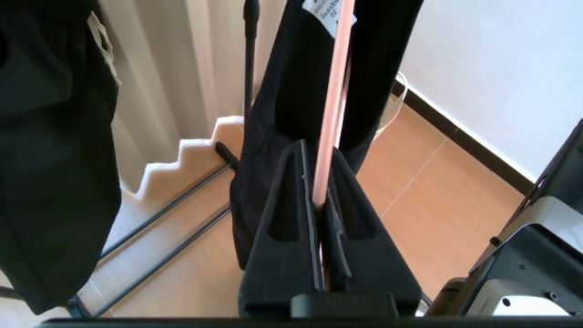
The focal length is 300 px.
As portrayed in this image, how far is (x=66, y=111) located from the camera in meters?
0.401

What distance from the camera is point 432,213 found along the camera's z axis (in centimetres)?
134.0

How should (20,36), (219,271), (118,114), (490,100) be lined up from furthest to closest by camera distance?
(490,100), (219,271), (118,114), (20,36)

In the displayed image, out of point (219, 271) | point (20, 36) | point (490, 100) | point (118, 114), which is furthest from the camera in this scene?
point (490, 100)

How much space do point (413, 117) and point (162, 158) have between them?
1269mm

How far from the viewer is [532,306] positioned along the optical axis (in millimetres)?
292

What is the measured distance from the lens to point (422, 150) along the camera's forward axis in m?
1.507

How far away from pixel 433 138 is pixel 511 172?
15.15 inches

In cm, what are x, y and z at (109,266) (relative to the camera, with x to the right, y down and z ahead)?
(-64.4, 36.2, 106.5)

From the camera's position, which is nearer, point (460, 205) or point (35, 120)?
point (35, 120)

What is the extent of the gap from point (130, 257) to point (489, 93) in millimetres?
1621

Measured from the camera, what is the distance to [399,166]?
4.742 ft

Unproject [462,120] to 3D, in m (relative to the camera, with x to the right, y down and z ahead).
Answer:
(0.857, -0.223, 1.477)

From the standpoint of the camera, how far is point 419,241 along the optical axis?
49.78 inches

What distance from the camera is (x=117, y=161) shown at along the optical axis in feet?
3.262

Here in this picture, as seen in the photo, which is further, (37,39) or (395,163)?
(395,163)

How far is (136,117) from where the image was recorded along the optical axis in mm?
970

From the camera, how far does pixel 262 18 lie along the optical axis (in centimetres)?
105.8

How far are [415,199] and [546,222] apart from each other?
107.8 centimetres

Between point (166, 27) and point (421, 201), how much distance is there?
121.6 centimetres

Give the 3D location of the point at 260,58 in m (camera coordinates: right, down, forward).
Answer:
(-0.117, -0.438, 1.226)

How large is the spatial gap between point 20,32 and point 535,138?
1.658 m

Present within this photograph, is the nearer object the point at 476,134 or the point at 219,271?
the point at 219,271
